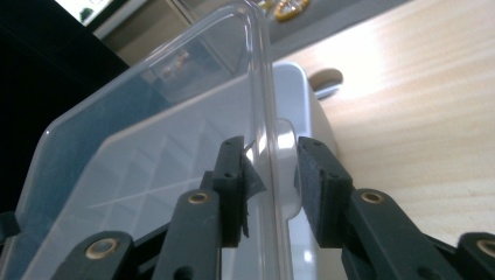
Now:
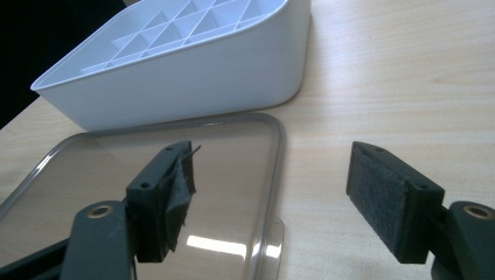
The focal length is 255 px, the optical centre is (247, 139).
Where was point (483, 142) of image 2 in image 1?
out of view
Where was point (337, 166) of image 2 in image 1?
out of view
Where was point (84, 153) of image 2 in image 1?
out of view
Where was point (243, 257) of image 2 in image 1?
out of view
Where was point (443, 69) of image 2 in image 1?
out of view
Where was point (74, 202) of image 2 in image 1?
out of view
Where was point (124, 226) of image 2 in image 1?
on the gripper
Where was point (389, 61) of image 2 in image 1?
out of view
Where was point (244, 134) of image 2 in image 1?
out of view
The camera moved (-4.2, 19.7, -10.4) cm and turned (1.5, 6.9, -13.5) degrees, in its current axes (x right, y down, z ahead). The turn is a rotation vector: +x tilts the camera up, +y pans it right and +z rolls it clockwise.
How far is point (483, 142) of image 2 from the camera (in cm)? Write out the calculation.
Same point in image 1: out of view, so can't triangulate
Depth ~ 15.5 cm
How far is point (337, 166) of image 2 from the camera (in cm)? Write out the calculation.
Same point in image 1: out of view, so can't triangulate
Depth ~ 17.7 cm
